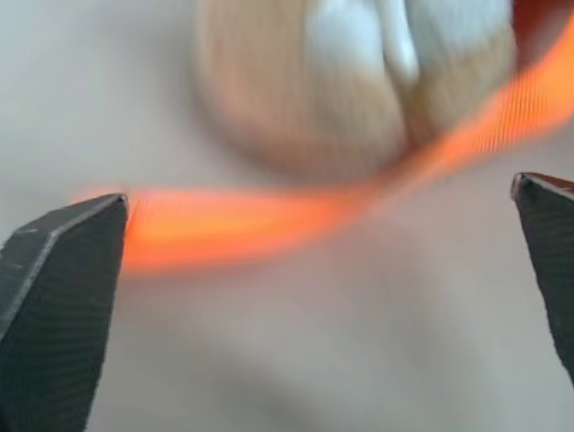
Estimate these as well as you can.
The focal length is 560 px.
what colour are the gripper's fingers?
they're dark grey, nearly black.
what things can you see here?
a strap, a blurry tan and white object, two gripper fingers and a pale surface
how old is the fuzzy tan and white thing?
i can't tell its age from a photo.
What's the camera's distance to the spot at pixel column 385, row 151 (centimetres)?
14.1
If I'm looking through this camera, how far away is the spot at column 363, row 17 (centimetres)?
12.7
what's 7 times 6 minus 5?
it's 37
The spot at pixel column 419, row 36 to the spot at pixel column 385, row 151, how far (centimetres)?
2.9
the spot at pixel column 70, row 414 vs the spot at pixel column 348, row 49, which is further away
spot at pixel column 348, row 49
